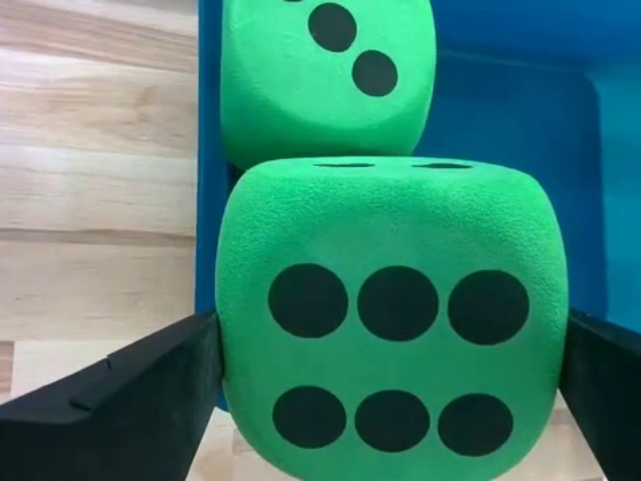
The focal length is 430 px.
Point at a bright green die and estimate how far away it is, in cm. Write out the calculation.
Pixel: (393, 340)
Opposite edges: (222, 319), (565, 319)
Span in pixels = 565 - 222 = 343 px
Actual span ≈ 7.5 cm
Depth = focal length · actual span / span in pixels = 430 · 7.5 / 343 = 9.4 cm
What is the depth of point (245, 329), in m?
0.093
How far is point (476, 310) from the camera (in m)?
0.091
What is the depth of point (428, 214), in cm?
8.8
